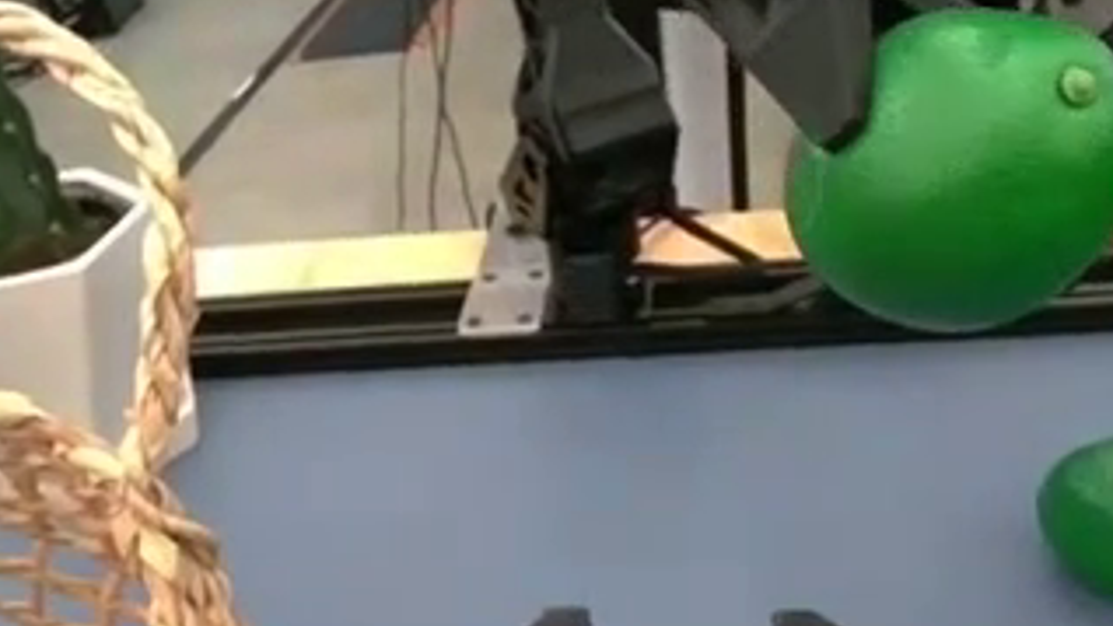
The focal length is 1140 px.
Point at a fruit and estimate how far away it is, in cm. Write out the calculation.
Position in the image: (960, 169)
Endpoints: (871, 90), (1089, 261)
Apparent size = sqrt((1089 - 871)^2 + (261 - 90)^2) = 277 px
Physical size ≈ 5.3 cm
Depth = focal length * physical size / apparent size = 1140 * 5.3 / 277 = 21.8 cm
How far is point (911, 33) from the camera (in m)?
0.220
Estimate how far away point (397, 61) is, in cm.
378.8
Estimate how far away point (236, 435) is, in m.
0.652
